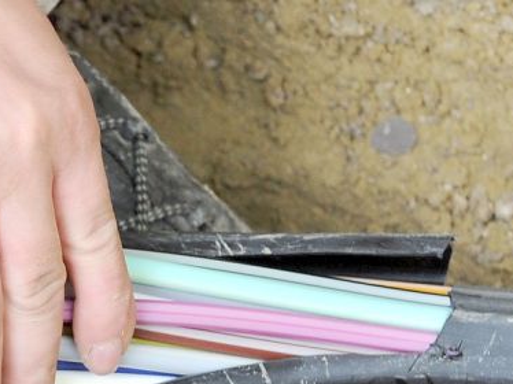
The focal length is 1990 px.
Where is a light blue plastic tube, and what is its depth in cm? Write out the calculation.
Position in the image: (285, 294)
Edges: (129, 269), (445, 321)
Apparent size = sqrt((445 - 129)^2 + (321 - 269)^2) = 320 px
Actual size: about 8.3 cm
Depth = focal length * actual size / apparent size = 1990 * 8.3 / 320 = 51.6 cm
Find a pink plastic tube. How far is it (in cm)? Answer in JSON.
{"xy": [144, 317], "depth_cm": 51.2}
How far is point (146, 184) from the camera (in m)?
0.594
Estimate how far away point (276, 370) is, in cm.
52.2
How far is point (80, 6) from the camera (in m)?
0.679
